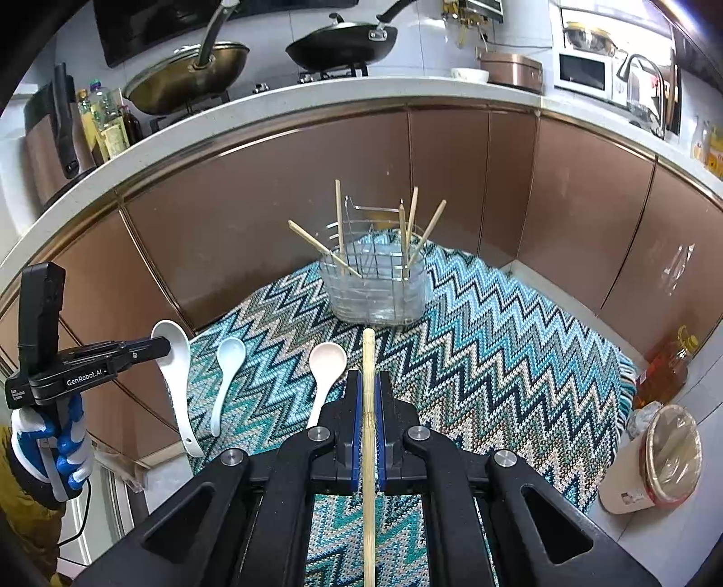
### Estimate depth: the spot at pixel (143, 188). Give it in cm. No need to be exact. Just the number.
30

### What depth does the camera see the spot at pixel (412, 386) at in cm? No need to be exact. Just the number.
34

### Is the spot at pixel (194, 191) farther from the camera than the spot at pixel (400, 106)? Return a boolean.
false

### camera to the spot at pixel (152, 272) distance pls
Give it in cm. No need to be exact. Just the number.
39

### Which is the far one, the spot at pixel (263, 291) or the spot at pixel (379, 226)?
spot at pixel (379, 226)

